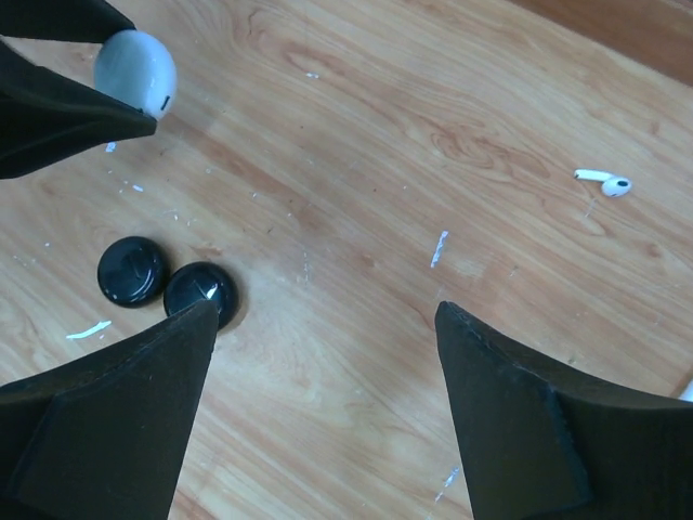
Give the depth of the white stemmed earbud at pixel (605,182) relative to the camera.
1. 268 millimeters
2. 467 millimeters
1. 268 millimeters
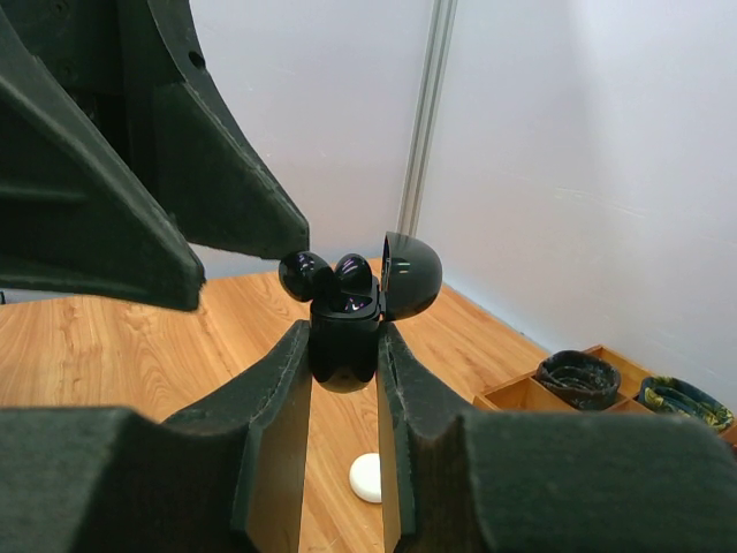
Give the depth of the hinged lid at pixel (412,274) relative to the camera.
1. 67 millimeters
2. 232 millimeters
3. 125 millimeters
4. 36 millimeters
3. 125 millimeters
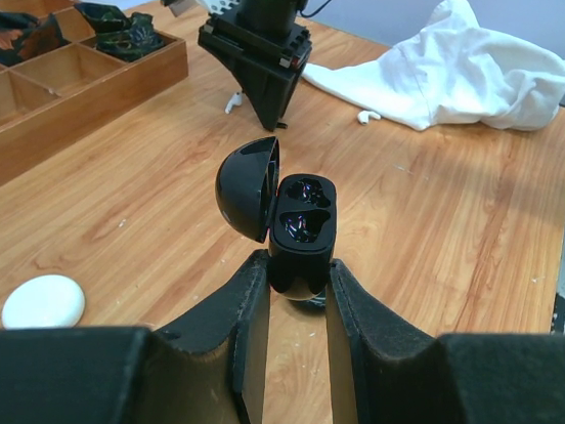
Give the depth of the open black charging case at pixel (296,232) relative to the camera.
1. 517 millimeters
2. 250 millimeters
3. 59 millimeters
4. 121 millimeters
4. 121 millimeters
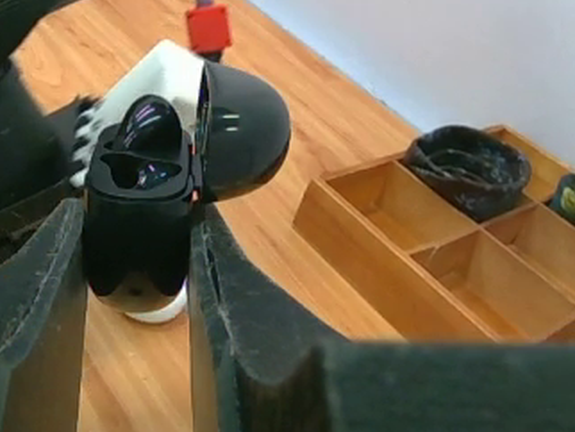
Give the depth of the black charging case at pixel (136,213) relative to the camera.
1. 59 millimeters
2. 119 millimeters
2. 119 millimeters
